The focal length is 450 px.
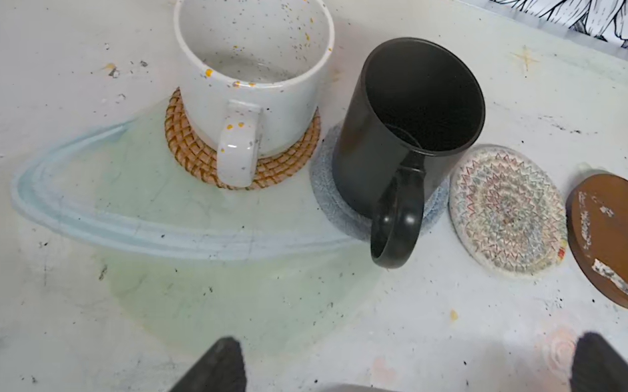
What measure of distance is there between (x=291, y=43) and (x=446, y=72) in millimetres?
114

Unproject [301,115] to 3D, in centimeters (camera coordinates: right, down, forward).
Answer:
(-0.6, -4.9, 28.9)

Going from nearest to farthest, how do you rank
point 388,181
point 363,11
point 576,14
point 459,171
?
point 388,181
point 459,171
point 363,11
point 576,14

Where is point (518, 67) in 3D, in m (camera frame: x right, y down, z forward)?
(0.210, -0.123, 0.421)

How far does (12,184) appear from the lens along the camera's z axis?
316 mm

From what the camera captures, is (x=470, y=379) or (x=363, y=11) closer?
(x=470, y=379)

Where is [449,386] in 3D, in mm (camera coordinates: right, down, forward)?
(88, 111, 298)

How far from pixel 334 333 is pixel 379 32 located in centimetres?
25.3

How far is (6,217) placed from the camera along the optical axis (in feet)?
1.012

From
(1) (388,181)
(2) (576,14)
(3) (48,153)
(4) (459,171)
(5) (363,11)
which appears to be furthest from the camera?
(2) (576,14)

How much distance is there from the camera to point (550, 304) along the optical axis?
0.327m

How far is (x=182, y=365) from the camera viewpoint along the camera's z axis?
28.8 cm

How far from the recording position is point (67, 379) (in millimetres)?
281

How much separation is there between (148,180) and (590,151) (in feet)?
1.238

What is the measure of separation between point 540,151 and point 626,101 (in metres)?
0.153

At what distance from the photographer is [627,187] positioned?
0.367 meters

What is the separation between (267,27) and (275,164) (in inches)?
3.58

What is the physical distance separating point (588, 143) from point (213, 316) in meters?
0.352

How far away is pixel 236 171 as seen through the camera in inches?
9.82

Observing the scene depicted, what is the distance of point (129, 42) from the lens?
0.367 m

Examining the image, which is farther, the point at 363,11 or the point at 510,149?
the point at 363,11

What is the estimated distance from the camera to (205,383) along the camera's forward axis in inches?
3.60

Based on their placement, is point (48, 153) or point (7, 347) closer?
point (7, 347)
